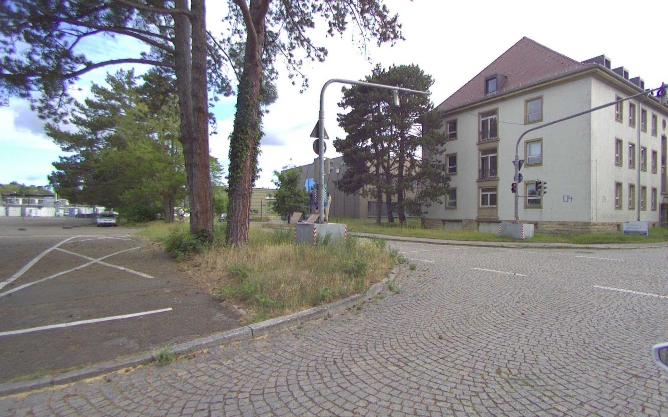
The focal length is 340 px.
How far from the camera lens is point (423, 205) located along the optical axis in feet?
129

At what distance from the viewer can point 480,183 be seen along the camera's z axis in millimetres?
33065

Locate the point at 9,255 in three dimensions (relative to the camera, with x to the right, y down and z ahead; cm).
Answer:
(-872, 115, 914)

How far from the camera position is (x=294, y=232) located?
43.0 feet

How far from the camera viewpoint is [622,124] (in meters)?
29.6

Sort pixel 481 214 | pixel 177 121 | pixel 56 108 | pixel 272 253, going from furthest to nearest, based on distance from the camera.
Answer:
1. pixel 481 214
2. pixel 56 108
3. pixel 177 121
4. pixel 272 253

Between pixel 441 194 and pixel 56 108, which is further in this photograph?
pixel 441 194

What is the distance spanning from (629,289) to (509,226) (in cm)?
1458

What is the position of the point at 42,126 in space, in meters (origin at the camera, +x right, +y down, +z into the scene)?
(-32.14, -8.86, 37.43)

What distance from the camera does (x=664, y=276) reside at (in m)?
8.13

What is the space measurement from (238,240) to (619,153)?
3336cm

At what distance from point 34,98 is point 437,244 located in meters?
16.4

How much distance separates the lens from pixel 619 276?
824 centimetres

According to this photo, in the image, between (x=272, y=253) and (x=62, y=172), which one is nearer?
(x=272, y=253)

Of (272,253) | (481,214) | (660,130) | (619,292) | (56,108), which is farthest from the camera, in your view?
(660,130)

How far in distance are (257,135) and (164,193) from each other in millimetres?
32160

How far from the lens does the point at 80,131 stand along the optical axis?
39.5m

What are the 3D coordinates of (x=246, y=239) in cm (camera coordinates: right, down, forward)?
(-300, 93, 1144)

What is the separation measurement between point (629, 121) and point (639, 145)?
9.94ft

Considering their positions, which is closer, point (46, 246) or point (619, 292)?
point (619, 292)

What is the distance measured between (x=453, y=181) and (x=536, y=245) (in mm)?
19279

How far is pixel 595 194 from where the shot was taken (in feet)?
86.9

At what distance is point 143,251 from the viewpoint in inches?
419
